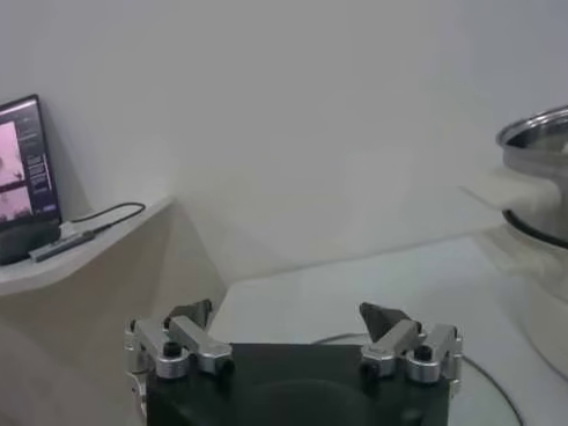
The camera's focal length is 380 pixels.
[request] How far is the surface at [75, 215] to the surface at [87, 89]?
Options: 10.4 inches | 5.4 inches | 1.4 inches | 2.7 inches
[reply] 10.4 inches
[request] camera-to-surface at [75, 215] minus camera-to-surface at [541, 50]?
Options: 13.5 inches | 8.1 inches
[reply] 8.1 inches
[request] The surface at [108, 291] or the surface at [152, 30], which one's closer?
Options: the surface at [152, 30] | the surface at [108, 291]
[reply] the surface at [152, 30]
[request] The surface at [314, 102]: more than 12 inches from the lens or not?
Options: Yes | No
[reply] Yes
